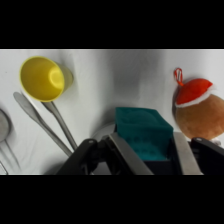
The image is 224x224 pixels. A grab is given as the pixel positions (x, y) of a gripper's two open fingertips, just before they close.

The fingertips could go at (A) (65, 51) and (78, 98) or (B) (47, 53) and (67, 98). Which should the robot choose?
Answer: B

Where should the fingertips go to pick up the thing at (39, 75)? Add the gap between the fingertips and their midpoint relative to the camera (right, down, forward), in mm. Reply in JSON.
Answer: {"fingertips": [[44, 54], [53, 102]], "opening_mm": 90, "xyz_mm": [-124, -67, 238]}

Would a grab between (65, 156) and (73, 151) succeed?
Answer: No

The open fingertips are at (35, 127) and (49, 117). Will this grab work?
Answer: Yes

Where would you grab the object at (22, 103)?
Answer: [[39, 129], [52, 122]]

